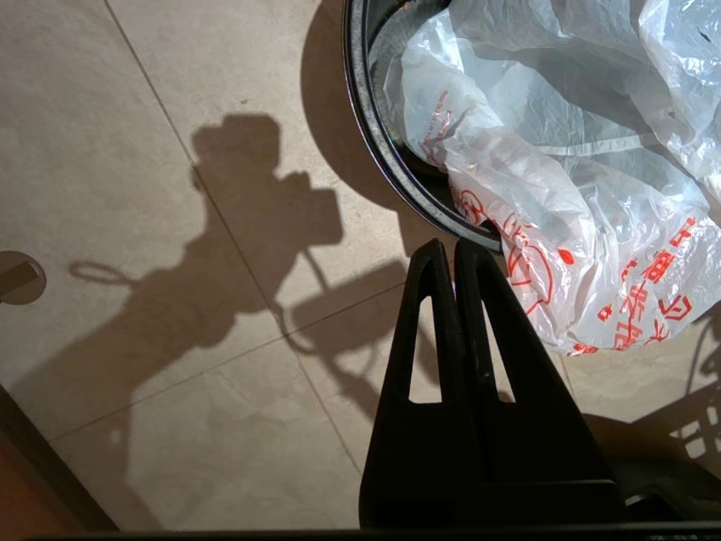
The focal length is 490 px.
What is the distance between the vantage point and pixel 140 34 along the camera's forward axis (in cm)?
52.9

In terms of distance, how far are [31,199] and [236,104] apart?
0.778 ft

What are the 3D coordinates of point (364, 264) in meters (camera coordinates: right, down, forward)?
(0.005, -0.008, 0.600)

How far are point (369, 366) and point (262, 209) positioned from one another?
234 mm

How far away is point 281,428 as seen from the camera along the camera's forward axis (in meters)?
0.639

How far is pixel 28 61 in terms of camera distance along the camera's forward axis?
0.526 m

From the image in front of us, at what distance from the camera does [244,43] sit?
21.32 inches

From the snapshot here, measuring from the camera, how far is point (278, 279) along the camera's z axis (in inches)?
23.42

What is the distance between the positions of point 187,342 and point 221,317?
0.051 meters

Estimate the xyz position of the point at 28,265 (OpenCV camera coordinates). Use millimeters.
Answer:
(-360, -5, 569)

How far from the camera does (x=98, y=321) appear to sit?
23.20 inches

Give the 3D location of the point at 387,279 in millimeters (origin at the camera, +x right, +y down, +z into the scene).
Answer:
(33, 12, 607)

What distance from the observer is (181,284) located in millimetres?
586

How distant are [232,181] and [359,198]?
143 mm

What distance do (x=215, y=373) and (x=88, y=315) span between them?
0.154 m

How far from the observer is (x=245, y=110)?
55.2 cm

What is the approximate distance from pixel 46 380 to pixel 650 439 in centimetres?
80.8

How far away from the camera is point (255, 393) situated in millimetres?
625
